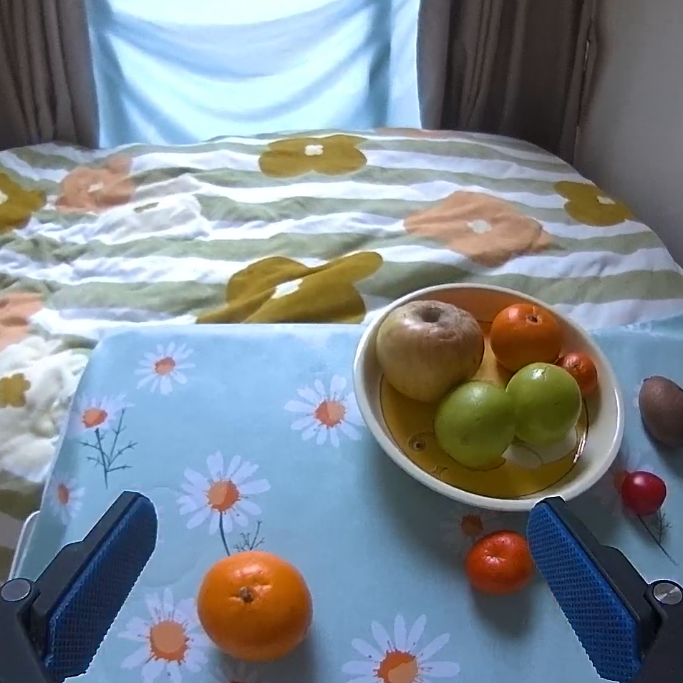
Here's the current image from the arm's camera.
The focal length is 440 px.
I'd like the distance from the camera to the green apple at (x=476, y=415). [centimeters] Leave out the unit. 24.8
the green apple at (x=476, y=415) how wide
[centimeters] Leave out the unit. 4.9
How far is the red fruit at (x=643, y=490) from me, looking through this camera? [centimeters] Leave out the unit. 24.3
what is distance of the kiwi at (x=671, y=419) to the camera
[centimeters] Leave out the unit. 27.3
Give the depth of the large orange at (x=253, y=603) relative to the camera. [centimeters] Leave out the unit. 18.5
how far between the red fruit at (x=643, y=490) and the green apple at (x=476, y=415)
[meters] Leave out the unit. 0.139
